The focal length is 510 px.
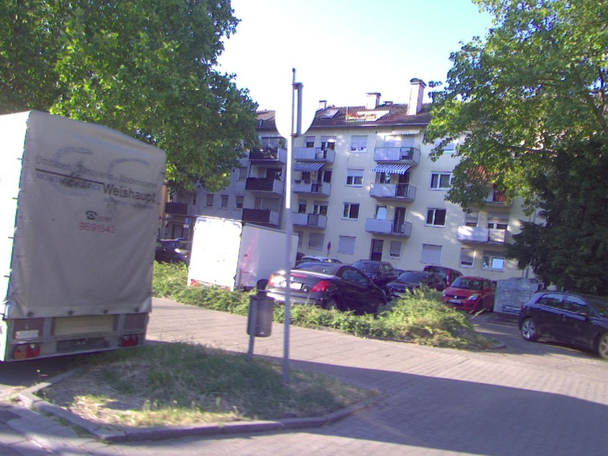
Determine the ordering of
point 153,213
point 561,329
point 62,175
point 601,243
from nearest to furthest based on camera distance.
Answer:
point 62,175 < point 153,213 < point 561,329 < point 601,243

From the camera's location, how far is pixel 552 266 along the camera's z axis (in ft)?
70.9

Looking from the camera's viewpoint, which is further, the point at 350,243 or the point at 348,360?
the point at 350,243

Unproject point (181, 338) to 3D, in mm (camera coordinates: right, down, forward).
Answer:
(-1867, 1640, 7726)

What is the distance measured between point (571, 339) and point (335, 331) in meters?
6.56

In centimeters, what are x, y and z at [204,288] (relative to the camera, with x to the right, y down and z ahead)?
(-230, 136, 1178)

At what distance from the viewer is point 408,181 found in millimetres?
40652

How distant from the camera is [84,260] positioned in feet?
16.6

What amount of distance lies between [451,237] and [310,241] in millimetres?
12666

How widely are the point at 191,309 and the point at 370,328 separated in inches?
154

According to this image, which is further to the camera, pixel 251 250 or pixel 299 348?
pixel 251 250

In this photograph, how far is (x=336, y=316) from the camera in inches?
402

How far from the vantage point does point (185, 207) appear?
51856 millimetres

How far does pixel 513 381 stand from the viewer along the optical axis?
7.32 meters

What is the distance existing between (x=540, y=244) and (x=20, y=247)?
2025 cm

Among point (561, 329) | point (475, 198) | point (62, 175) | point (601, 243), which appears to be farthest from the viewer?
point (475, 198)

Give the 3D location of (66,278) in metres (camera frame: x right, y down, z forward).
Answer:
(-2.29, 0.47, 4.95)

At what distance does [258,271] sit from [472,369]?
21.8 feet

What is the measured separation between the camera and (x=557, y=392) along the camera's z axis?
6926 mm

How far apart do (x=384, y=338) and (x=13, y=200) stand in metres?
6.98

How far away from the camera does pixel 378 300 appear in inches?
523

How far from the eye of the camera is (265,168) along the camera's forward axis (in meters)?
48.4

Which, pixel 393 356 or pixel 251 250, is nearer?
pixel 393 356
